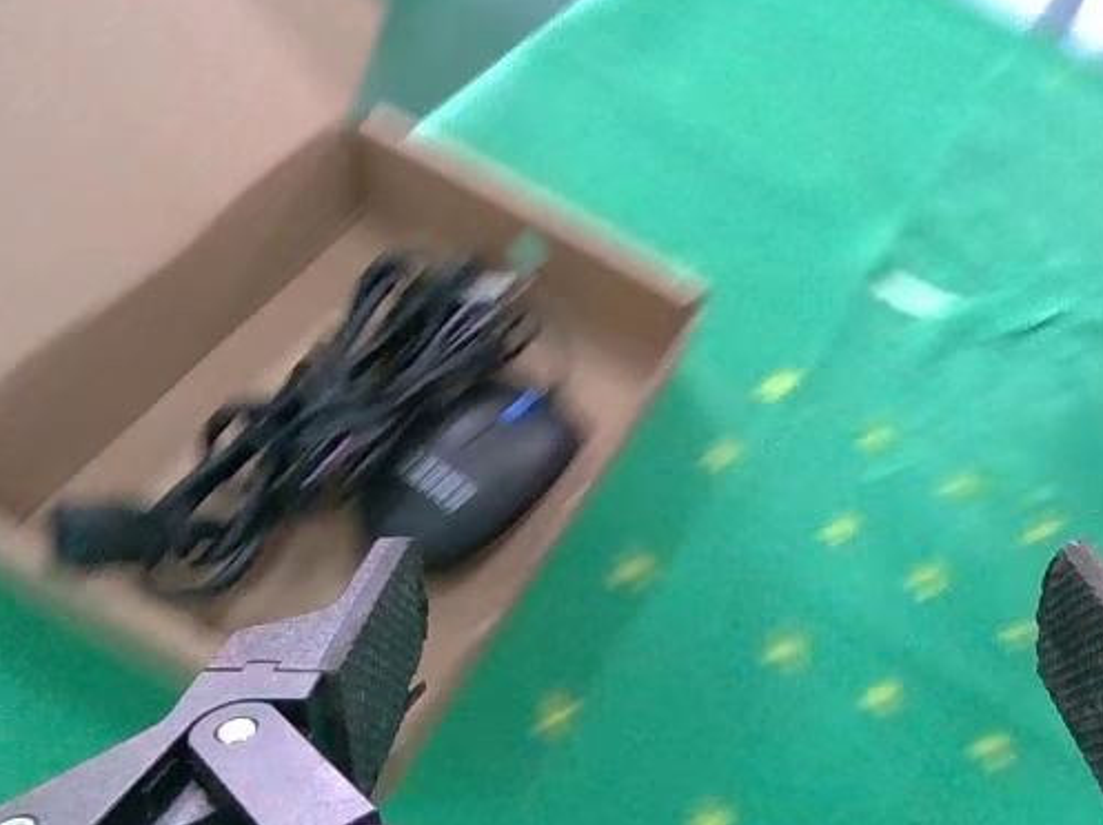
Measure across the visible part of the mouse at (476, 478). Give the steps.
Actual span ≈ 4.9 cm
Endpoints: (426, 428), (518, 520)
Span in pixels = √((518 − 426)² + (520 − 428)²) = 130 px
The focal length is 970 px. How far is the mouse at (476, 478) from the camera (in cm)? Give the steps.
Distance = focal length × actual span / span in pixels = 970 × 4.9 / 130 = 36.6 cm
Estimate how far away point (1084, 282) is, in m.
0.567
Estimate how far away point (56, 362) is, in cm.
33.8
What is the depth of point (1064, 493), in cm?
47.8
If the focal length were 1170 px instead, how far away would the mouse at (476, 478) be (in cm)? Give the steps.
Distance = focal length × actual span / span in pixels = 1170 × 4.9 / 130 = 44.1 cm
